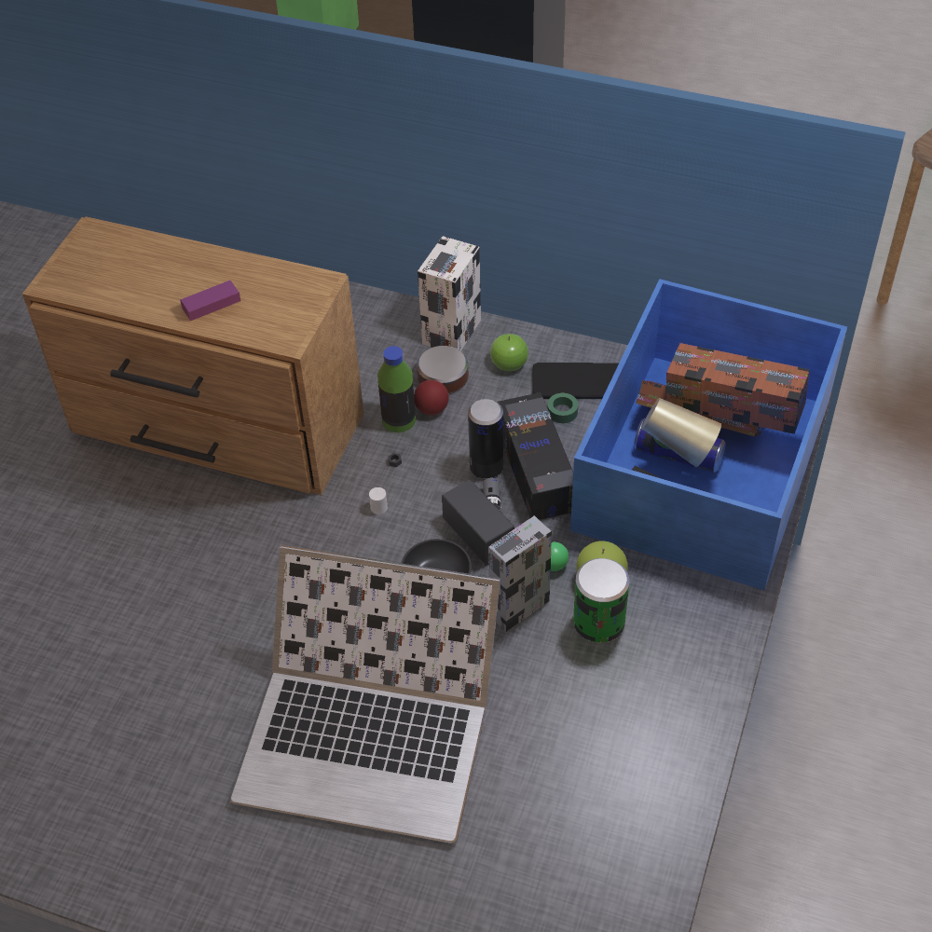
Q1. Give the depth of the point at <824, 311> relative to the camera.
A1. approx. 2.58 m

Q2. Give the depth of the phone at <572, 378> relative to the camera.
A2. approx. 2.38 m

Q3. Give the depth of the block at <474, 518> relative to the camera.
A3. approx. 2.13 m

